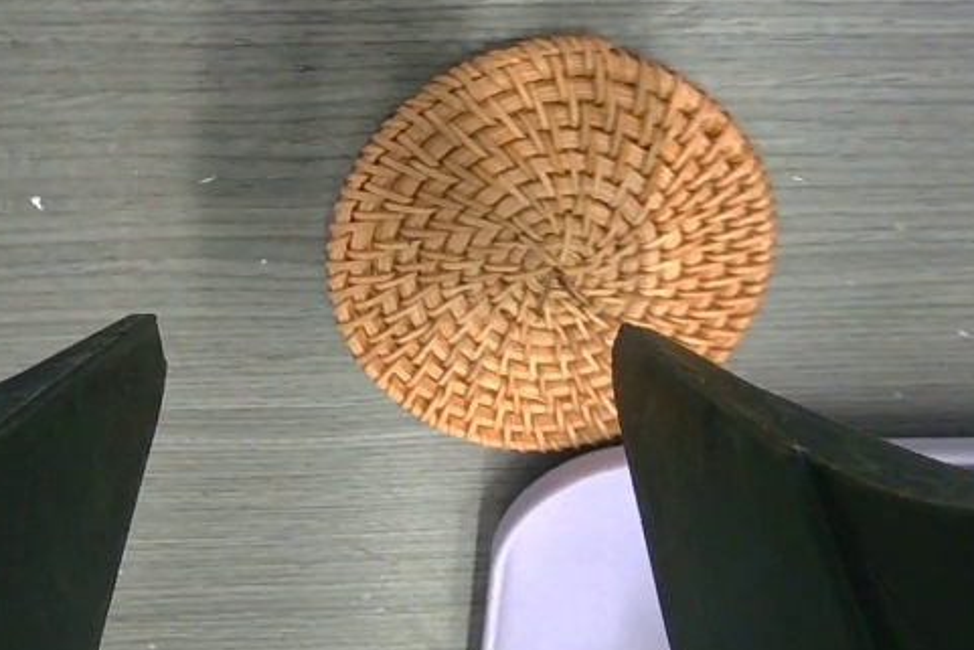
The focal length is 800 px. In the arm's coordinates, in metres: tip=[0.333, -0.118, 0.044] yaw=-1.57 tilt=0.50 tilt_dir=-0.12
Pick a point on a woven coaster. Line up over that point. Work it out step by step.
Woven coaster: at (561, 193)
Where the gripper would land: (379, 279)
Error right in the image ≈ 0.038 m
Error up in the image ≈ 0.020 m
Image right, in the arm's axes = (cos(yaw), sin(yaw)) = (cos(-1.57), sin(-1.57)) = (0.001, -1.000)
Image up, in the arm's axes = (-sin(yaw), cos(yaw)) = (1.000, 0.001)
Move = error right * image right + error up * image up = 0.038 * (0.001, -1.000) + 0.020 * (1.000, 0.001) = (0.020, -0.038) m
New position = tip + move = (0.333, -0.118) + (0.020, -0.038) = (0.353, -0.156) m
Length of the move = sqrt(0.020^2 + (-0.038)^2) = 0.043 m
Lined up already (within 0.02 m)? 0.043 >= 0.02, so no
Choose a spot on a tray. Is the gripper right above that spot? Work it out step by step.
Tray: at (574, 636)
Where the gripper would land: (379, 279)
Error right in the image ≈ 0.057 m
Error up in the image ≈ -0.118 m
Image right, in the arm's axes = (cos(yaw), sin(yaw)) = (cos(-1.57), sin(-1.57)) = (0.001, -1.000)
Image up, in the arm's axes = (-sin(yaw), cos(yaw)) = (1.000, 0.001)
Move = error right * image right + error up * image up = 0.057 * (0.001, -1.000) + (-0.118) * (1.000, 0.001) = (-0.118, -0.057) m
New position = tip + move = (0.333, -0.118) + (-0.118, -0.057) = (0.215, -0.175) m
Length of the move = sqrt((-0.118)^2 + (-0.057)^2) = 0.131 m
Lined up (within 0.02 m)? 0.131 >= 0.02, so no
